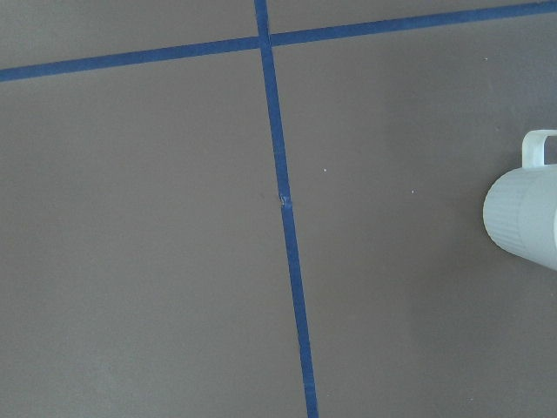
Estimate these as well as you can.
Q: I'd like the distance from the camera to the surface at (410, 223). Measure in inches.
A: Approx. 13.9 in.
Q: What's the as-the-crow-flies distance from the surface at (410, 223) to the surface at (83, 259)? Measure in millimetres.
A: Approx. 286 mm.
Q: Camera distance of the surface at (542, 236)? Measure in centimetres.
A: Approx. 27.6 cm.
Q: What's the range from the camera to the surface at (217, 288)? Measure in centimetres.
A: Approx. 35.5 cm.
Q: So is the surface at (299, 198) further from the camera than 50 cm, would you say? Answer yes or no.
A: No.
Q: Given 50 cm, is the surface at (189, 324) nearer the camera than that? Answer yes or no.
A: Yes.
